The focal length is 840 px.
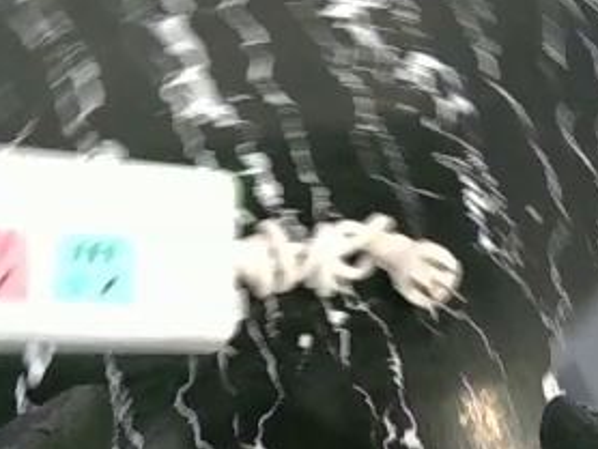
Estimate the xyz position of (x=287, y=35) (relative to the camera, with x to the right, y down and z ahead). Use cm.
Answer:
(-0.6, -9.9, 45.6)

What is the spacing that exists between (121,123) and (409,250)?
15.1 cm

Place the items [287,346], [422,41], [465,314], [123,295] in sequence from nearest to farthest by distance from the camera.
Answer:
1. [123,295]
2. [287,346]
3. [465,314]
4. [422,41]

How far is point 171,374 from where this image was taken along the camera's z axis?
377 millimetres

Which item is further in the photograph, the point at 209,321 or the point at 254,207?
the point at 254,207

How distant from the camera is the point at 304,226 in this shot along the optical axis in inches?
16.57

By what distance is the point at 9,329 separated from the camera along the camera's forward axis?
34.3 centimetres

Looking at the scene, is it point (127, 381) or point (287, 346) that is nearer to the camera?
point (127, 381)

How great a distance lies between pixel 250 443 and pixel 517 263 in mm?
178

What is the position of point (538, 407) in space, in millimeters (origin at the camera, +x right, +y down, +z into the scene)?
(125, 95, 425)

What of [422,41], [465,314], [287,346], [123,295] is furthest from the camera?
[422,41]

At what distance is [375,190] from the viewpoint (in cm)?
44.0

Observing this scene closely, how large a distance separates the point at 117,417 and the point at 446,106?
245mm

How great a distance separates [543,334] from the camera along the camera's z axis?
44.0cm

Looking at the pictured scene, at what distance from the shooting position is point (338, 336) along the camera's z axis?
40.6cm

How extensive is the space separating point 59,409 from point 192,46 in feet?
1.073

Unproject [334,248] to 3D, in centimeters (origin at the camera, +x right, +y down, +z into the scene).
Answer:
(1.7, 1.2, 39.4)

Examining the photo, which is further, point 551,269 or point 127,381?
point 551,269

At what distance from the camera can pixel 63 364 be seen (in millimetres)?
365

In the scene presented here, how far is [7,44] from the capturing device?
0.409 m

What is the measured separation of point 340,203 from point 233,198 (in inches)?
2.74

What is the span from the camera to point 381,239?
1.352ft

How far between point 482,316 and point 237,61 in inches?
7.20
